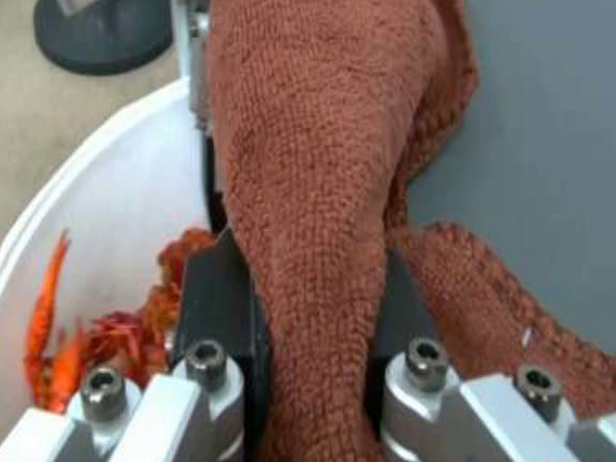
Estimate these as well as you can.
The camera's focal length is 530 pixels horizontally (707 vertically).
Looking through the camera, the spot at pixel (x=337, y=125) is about 117mm away.
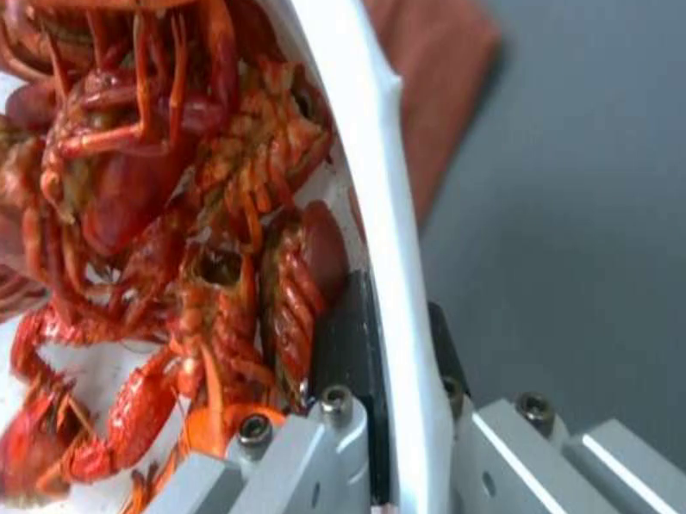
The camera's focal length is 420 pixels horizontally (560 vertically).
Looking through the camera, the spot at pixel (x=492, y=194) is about 276mm away.
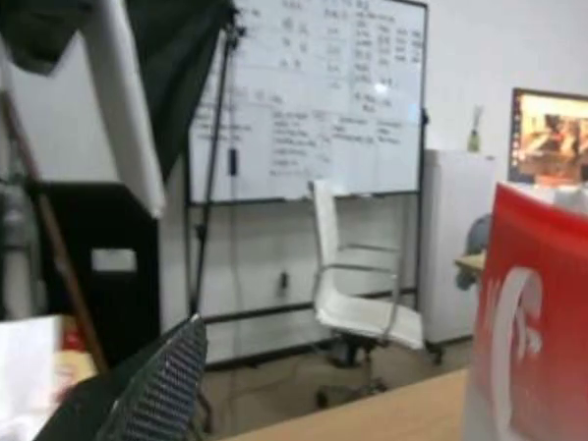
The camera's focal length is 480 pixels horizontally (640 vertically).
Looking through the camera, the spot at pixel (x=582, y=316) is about 337mm away.
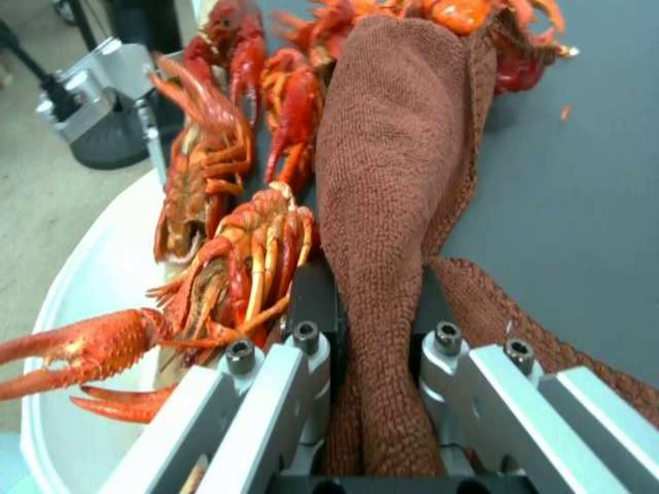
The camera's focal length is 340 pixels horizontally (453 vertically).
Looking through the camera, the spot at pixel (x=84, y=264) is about 255mm away.
